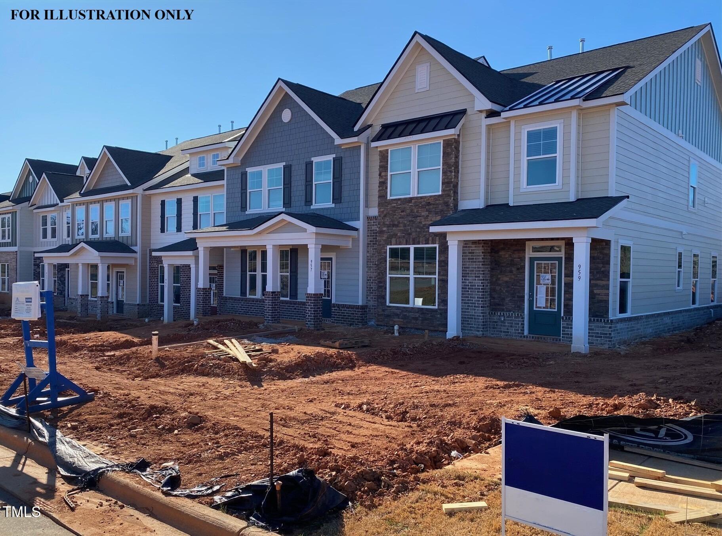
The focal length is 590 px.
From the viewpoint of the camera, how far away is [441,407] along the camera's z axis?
927 cm

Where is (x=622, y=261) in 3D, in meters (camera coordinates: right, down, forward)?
(7.21, -0.18, 16.25)

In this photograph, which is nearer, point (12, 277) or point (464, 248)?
point (464, 248)

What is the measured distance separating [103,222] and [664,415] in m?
30.9

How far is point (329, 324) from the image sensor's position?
21.7 meters

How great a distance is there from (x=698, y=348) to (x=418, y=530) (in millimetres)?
13696

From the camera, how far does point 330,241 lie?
2039 centimetres

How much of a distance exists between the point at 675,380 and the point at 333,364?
712 centimetres

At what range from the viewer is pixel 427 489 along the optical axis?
591cm

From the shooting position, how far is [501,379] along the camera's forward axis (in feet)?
37.6

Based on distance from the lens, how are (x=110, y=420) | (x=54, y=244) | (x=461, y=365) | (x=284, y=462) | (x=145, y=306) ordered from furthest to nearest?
(x=54, y=244) → (x=145, y=306) → (x=461, y=365) → (x=110, y=420) → (x=284, y=462)

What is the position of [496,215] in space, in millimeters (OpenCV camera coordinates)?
(3738, -1455, 16203)

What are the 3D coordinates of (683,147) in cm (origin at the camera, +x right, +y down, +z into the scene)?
(1123, -420, 2048)

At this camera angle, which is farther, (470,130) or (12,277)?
(12,277)

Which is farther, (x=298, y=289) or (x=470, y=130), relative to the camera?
(x=298, y=289)

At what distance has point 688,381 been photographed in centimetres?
1077

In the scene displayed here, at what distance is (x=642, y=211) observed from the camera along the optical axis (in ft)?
56.4

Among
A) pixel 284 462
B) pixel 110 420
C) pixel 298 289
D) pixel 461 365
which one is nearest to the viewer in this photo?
pixel 284 462

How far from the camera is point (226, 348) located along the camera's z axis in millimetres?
15344

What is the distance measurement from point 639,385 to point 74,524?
9.21 metres

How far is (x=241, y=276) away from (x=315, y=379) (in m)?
13.8

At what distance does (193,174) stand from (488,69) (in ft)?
51.0

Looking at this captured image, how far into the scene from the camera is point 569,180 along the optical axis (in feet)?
52.2
